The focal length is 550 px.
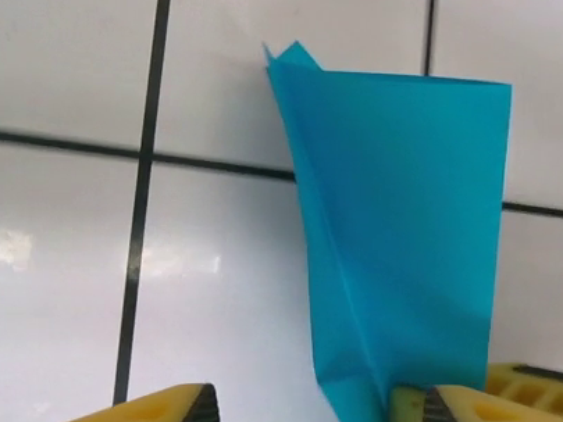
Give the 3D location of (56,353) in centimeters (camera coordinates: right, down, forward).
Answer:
(-6.6, 4.2, 16.5)

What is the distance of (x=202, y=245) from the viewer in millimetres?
180

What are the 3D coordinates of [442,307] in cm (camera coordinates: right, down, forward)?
(4.4, 2.6, 14.8)

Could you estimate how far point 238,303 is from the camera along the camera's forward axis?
184mm

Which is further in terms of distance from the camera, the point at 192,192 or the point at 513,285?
the point at 513,285

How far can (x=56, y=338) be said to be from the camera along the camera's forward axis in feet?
0.542

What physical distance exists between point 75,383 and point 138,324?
2.4cm

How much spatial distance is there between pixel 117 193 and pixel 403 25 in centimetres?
12.2

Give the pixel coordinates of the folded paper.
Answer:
(408,221)

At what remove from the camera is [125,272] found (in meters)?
0.172

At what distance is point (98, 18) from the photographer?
6.70 inches

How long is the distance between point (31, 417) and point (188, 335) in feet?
0.163

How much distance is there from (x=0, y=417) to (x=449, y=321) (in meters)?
0.130

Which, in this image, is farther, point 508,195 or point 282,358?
point 508,195

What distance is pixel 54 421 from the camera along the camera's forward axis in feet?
0.540

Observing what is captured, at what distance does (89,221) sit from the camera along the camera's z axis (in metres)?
0.169

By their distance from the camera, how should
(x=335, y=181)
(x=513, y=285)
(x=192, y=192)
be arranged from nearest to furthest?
(x=335, y=181), (x=192, y=192), (x=513, y=285)

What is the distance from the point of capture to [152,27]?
0.176m
